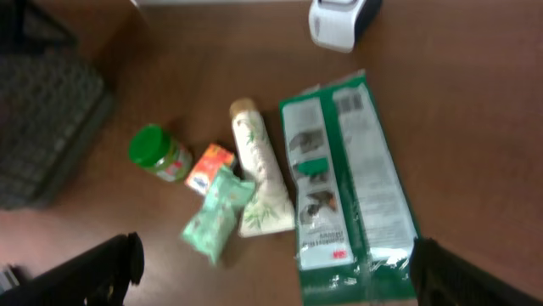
> If I wanted my jaws lined up with the green jar, how far would I slide sideways? [millimetres] Answer in JSON. Use signs: + is right.
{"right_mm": -169}
> Compared with the jaws, is the green packet @ [357, 230] on the left or the right? Answer in JSON.
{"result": "right"}
> Would the hand remain short of the green jar following a 200 millimetres forward move along its axis? Answer in JSON.
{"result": true}
> Report the distance the green packet @ [357, 230] lies ahead of the fingertips along the gripper's heading. [millimetres] Answer in JSON.
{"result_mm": 173}
